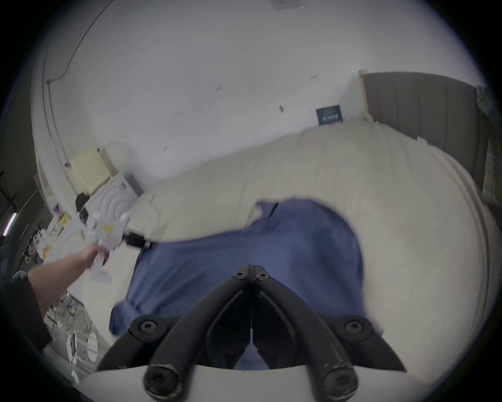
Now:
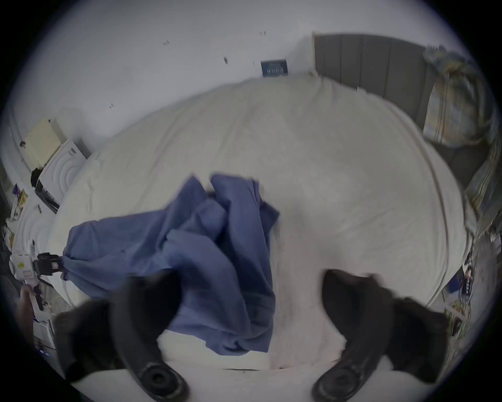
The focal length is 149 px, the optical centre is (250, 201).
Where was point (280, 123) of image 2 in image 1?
[369, 207]
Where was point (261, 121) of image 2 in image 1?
[348, 202]
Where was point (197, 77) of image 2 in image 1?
[253, 128]
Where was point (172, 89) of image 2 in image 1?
[229, 140]
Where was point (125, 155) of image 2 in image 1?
[189, 219]
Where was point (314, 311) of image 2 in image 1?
out of view
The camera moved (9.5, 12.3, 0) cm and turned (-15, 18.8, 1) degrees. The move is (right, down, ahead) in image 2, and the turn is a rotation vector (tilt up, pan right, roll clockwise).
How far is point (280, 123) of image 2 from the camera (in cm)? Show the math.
In image 1: (369, 207)
Lens distortion: too large to triangulate
Depth by eye: about 33.3 cm
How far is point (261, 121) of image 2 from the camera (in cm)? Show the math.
In image 1: (348, 202)
Lens distortion: too large to triangulate
Depth by eye: about 35.3 cm
